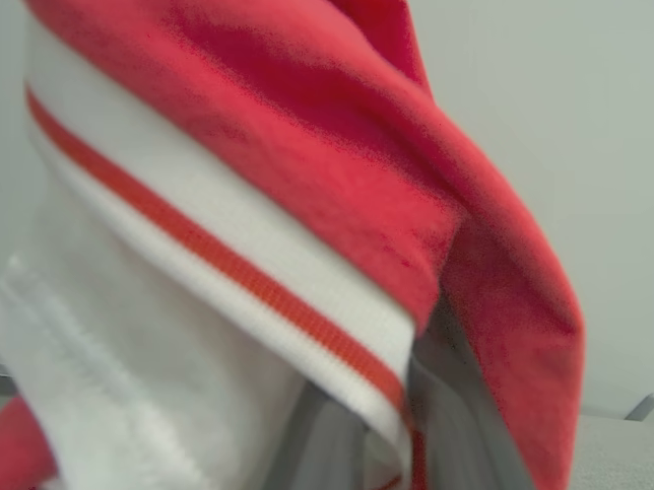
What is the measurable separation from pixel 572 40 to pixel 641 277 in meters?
0.49

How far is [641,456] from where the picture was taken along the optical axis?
530 mm

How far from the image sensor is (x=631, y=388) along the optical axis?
1047 millimetres

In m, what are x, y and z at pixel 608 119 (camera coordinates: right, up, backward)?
(0.385, 0.172, -0.642)

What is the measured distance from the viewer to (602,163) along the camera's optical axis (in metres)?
0.68

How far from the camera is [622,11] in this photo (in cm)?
56.0

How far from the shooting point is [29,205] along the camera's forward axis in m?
0.57

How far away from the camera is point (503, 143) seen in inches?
25.00

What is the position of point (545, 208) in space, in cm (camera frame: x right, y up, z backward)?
(32.5, 5.4, -71.0)

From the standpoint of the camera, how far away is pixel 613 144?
2.190 feet

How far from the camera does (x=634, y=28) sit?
22.62 inches

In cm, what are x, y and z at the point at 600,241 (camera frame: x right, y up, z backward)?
(44.5, 0.5, -76.9)

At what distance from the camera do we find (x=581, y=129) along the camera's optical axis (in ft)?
2.11
